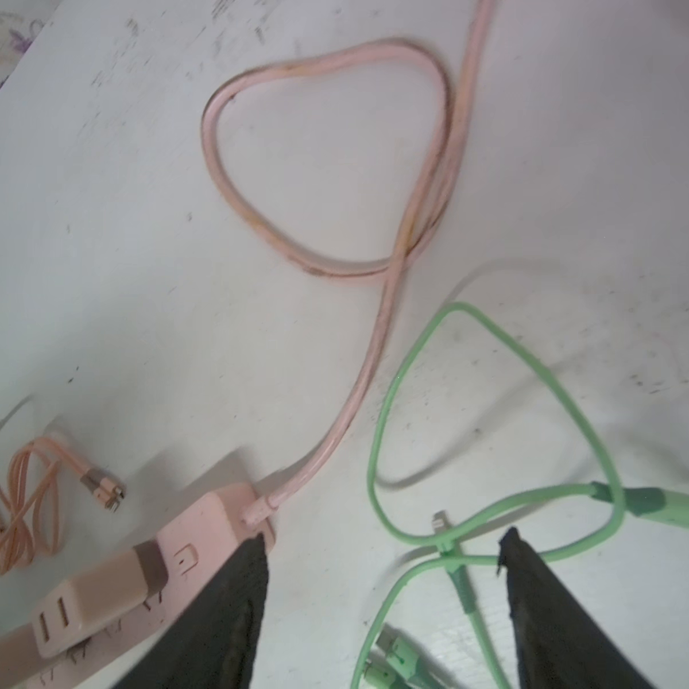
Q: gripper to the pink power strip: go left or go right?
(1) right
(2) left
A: (2)
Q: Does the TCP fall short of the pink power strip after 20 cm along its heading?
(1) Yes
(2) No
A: (2)
